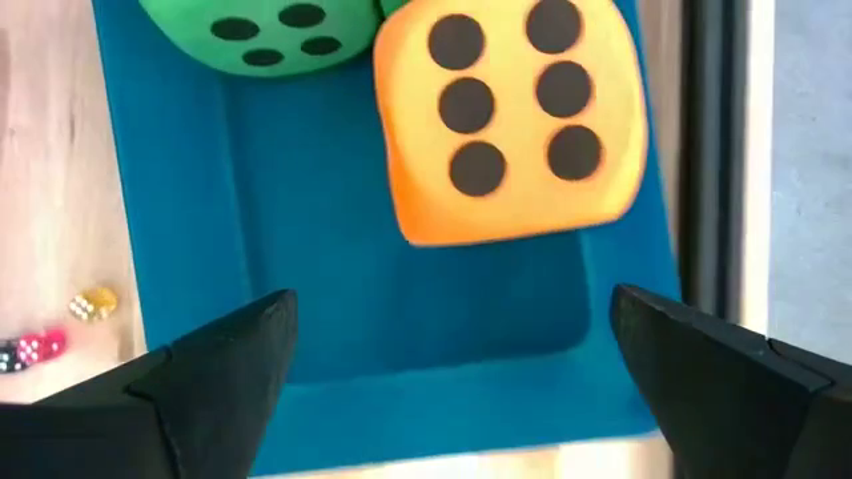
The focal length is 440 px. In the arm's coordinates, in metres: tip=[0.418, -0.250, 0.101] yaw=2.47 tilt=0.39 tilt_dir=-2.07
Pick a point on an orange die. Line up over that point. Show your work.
Orange die: pixel (513, 112)
Spot straight below the gripper: (460, 279)
Offset right in the picture ≈ 0.015 m
Offset up in the picture ≈ 0.055 m
Picture right, in the arm's axes = (cos(yaw), sin(yaw)) = (cos(2.47), sin(2.47)) = (-0.783, 0.622)
Picture up, in the arm's axes = (-sin(yaw), cos(yaw)) = (-0.622, -0.783)
Move = offset right × picture right + offset up × picture up = 0.015 × (-0.783, 0.622) + 0.055 × (-0.622, -0.783) = (-0.046, -0.034) m
Goal = tip + move = (0.418, -0.250) + (-0.046, -0.034) = (0.372, -0.284) m
Length of the move = √((-0.046)² + (-0.034)²) = 0.057 m
Lined up before moving (within 0.02 m)? 0.057 ≥ 0.02, so no
